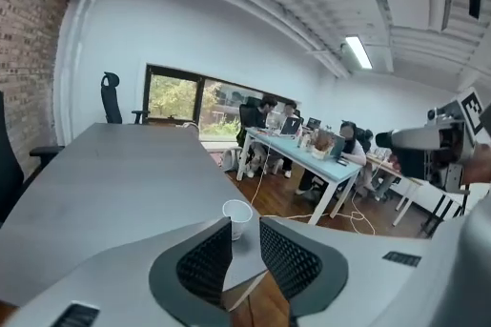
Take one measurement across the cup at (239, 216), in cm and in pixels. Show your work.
Physical size ≈ 8.4 cm
Edges: (233, 199), (244, 230)
Size in the image = √((244 - 233)² + (230 - 199)²) = 33 px
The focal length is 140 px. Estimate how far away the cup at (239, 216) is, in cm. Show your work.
Depth = focal length × physical size / size in the image = 140 × 8.4 / 33 = 35.6 cm
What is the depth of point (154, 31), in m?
1.468
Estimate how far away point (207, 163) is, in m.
0.711
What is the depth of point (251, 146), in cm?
195.7
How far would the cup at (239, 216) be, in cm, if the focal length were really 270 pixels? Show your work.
Depth = focal length × physical size / size in the image = 270 × 8.4 / 33 = 68.7 cm
